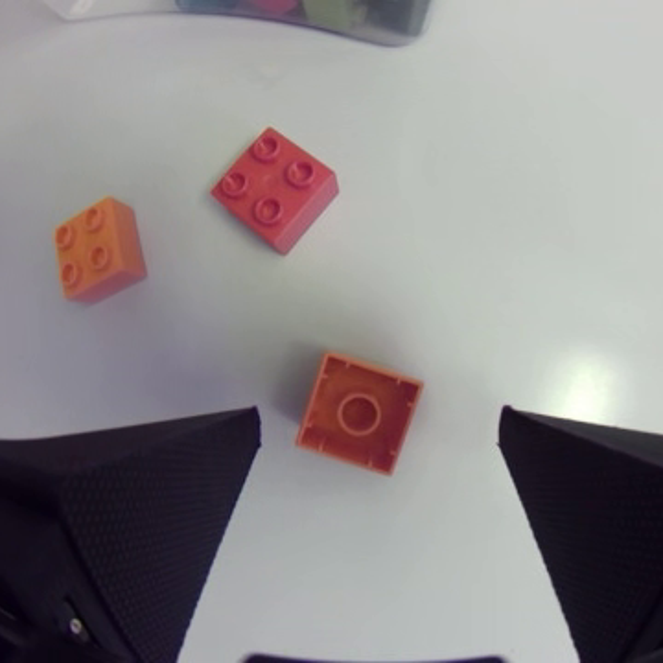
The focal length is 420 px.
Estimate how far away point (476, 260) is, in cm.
15.0
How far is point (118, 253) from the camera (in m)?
0.13
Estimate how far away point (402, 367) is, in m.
0.15
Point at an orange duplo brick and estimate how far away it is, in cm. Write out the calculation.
Location: (361, 404)
Edges: (311, 397), (406, 429)
Span in the image = √((406 - 311)² + (429 - 397)²) = 100 px
Real span ≈ 3.0 cm
Depth = focal length × real span / span in the image = 420 × 3.0 / 100 = 12.6 cm
